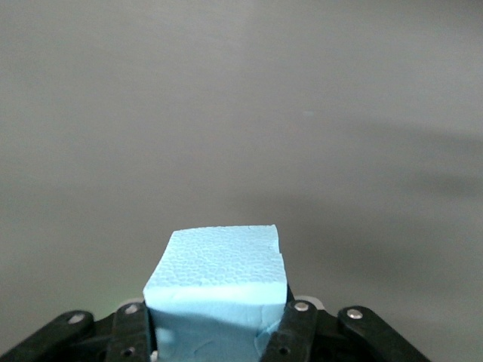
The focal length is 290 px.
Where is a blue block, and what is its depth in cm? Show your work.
Position in the image: (215, 290)
Edges: (143, 293), (286, 293)
Apparent span = 286 - 143 = 143 px
Physical span ≈ 5.5 cm
Distance from the camera = focal length × physical span / apparent span = 290 × 5.5 / 143 = 11.2 cm
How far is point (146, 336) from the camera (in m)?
0.092
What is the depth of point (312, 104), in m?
0.530
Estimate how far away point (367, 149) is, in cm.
54.8
